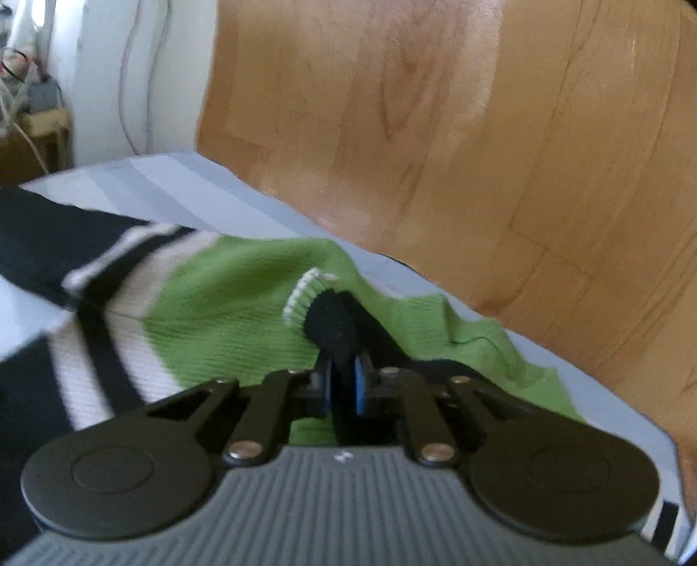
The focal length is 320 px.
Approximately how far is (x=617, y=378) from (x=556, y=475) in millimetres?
268

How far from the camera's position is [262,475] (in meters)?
0.049

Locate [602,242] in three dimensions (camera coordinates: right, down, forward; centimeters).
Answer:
(19.2, -2.9, 18.7)

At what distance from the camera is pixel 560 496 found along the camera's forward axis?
0.037m

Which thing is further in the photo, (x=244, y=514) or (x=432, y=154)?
(x=432, y=154)

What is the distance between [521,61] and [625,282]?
0.185 m

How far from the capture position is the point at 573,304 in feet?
0.710

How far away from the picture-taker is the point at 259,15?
255mm

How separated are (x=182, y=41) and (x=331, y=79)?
0.465 meters

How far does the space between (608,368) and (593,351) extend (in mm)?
27

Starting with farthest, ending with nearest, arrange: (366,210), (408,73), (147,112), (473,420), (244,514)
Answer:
(147,112) → (366,210) → (408,73) → (473,420) → (244,514)

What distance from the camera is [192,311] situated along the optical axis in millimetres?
142

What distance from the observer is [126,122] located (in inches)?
21.32

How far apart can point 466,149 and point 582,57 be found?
0.125m

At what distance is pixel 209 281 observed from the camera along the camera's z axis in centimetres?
15.5

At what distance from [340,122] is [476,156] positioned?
0.124 meters

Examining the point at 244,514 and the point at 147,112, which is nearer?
the point at 244,514

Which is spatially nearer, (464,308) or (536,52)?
(536,52)

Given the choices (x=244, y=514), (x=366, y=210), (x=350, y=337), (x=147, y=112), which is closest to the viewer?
(x=244, y=514)

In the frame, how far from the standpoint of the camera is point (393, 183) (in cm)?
26.6

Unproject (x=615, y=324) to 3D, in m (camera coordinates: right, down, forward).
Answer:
(0.222, 0.037, 0.198)

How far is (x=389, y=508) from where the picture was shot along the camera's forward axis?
0.137 feet

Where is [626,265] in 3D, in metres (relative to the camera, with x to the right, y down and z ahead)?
(0.215, -0.011, 0.180)
